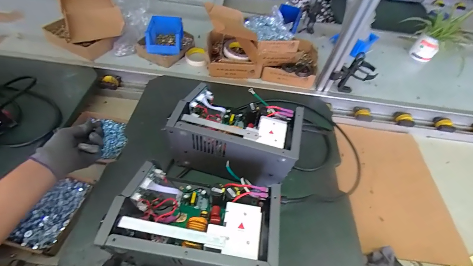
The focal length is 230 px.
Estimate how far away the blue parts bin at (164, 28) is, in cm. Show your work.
Edges: (164, 15), (164, 54)
Physical span: about 13.2 cm
Span in the image = 54 - 15 = 39 px
Distance = focal length * physical span / span in the image = 230 * 13.2 / 39 = 77.8 cm
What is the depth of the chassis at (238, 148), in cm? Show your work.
Edges: (167, 119), (299, 153)
Physical span: about 30.8 cm
Span in the image = sqrt((299 - 167)^2 + (153 - 119)^2) = 136 px
Distance = focal length * physical span / span in the image = 230 * 30.8 / 136 = 52.1 cm
